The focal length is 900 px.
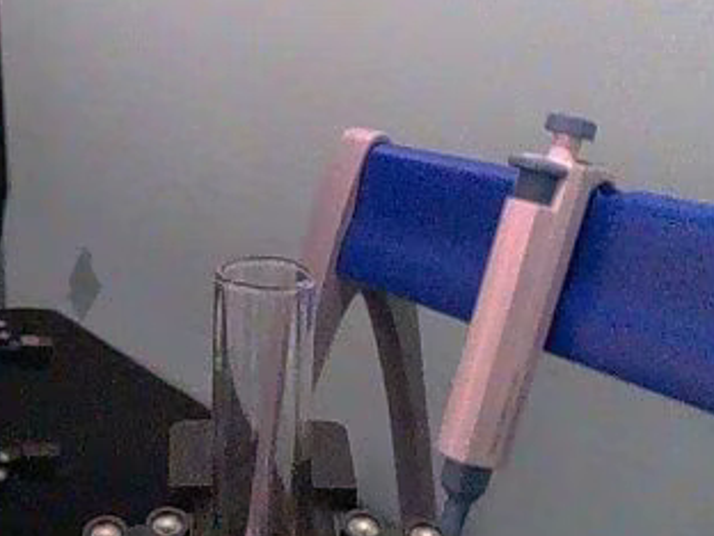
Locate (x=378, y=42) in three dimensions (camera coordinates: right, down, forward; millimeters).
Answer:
(14, -144, 571)

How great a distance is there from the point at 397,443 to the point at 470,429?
19.3 cm

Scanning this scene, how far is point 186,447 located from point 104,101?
0.732m

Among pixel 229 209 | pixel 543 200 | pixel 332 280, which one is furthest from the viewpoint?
pixel 229 209

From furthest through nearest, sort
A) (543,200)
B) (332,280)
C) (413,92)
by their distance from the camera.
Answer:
1. (413,92)
2. (332,280)
3. (543,200)

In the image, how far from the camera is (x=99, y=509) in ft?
1.951

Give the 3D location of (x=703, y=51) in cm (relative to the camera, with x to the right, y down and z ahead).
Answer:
(15.7, -10.0, 43.1)

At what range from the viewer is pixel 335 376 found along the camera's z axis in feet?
2.116

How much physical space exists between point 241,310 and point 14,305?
3.216 feet

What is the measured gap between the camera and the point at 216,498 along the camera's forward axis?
145mm

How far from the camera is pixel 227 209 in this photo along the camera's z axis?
712mm

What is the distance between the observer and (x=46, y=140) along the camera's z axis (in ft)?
3.037

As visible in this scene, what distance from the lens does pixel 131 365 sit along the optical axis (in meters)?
0.824

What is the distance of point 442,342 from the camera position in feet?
1.854

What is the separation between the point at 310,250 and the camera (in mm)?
454

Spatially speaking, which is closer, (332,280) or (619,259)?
(619,259)

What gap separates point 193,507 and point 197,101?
0.608m

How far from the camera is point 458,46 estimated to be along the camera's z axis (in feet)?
1.728

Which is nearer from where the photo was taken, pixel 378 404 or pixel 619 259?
pixel 619 259

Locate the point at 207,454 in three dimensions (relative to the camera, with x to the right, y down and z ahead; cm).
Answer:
(-2.5, 3.0, 15.0)

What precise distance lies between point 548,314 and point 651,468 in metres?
0.168

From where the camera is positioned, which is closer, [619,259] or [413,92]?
[619,259]

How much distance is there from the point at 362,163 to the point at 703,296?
0.172 metres
